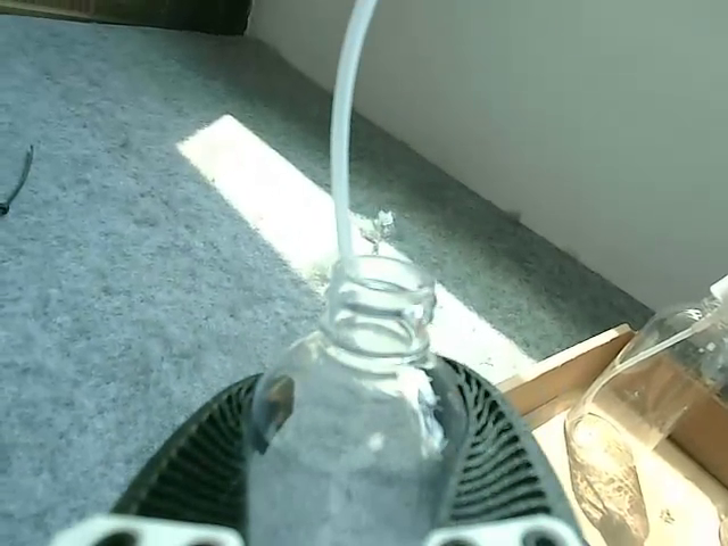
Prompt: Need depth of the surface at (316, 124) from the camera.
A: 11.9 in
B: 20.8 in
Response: B

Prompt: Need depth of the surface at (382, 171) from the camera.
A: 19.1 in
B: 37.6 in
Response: A

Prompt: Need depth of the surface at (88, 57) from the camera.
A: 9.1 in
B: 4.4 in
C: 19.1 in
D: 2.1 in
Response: C

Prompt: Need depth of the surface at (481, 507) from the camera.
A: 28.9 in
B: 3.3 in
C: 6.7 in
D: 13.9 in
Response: B

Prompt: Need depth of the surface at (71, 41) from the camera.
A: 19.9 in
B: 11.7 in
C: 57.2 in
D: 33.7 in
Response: A

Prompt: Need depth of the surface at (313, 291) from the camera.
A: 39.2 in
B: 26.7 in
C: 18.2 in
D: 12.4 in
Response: D

